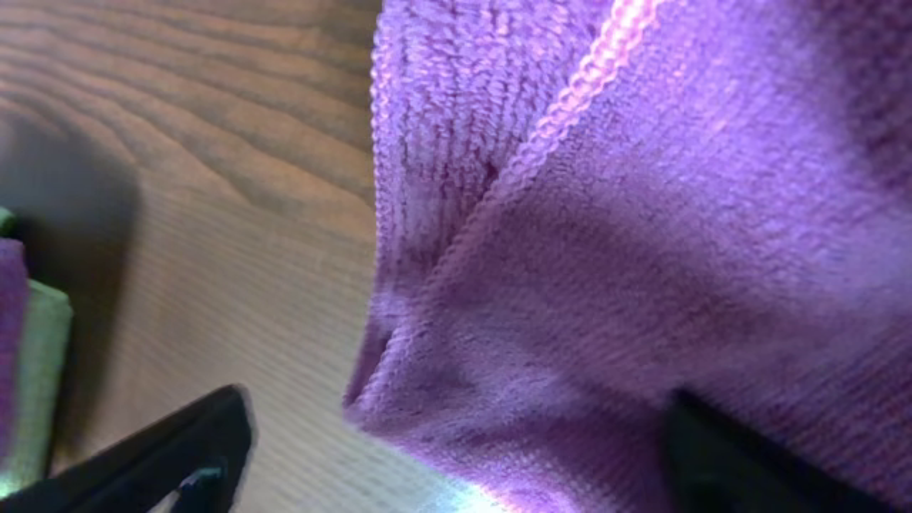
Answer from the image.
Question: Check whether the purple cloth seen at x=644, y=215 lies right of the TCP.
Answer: Yes.

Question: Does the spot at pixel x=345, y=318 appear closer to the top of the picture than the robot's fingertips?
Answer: Yes.

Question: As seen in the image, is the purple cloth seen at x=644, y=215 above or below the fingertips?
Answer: Above.

